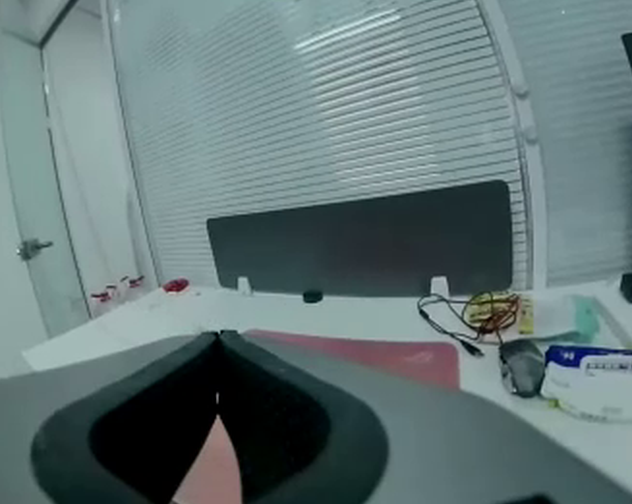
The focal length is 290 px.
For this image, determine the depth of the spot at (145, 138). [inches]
Roughly 35.5 in.
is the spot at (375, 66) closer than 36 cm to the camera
No.
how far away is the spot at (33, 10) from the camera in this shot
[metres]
Roughly 0.884 m.
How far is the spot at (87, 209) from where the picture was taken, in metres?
Roughly 1.613 m.
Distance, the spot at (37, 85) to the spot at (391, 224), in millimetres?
Roughly 2222 mm.
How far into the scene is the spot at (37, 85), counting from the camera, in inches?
Roughly 44.2 in.
